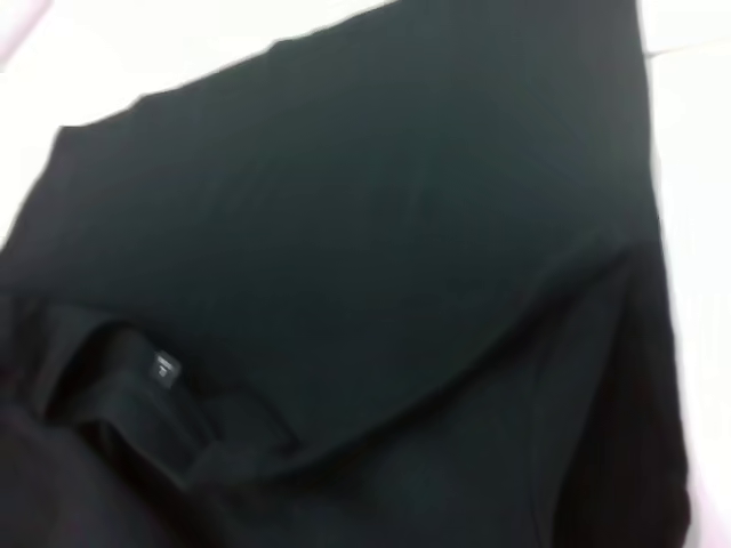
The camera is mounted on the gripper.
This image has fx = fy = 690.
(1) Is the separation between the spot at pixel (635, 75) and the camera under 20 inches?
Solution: Yes
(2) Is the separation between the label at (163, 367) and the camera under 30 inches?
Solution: Yes
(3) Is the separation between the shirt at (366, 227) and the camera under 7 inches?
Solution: No
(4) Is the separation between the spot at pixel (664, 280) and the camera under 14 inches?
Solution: Yes
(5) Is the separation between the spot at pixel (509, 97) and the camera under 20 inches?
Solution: Yes
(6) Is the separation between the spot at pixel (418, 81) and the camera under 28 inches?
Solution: Yes
